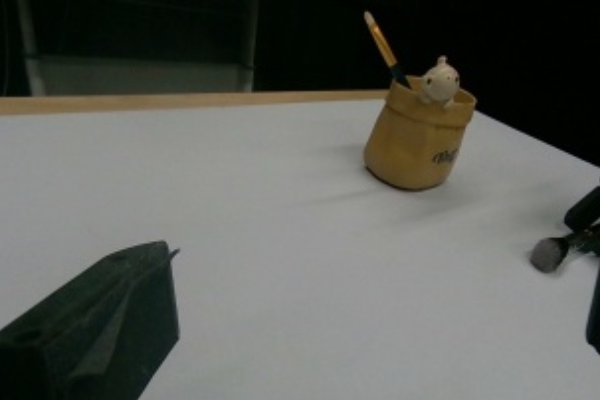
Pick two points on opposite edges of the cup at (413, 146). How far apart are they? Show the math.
Physical size ≈ 7.3 cm
Edges: (396, 187), (432, 102)
Apparent size = √((432 − 396)² + (187 − 102)²) = 92 px
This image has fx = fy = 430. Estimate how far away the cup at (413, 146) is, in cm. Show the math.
Depth = focal length × physical size ÷ apparent size = 430 × 7.3 ÷ 92 = 34.1 cm
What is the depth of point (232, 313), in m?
0.211
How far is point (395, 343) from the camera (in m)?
0.218
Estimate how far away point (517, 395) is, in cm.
20.7
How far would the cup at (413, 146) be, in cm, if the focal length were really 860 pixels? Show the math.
Depth = focal length × physical size ÷ apparent size = 860 × 7.3 ÷ 92 = 68.2 cm
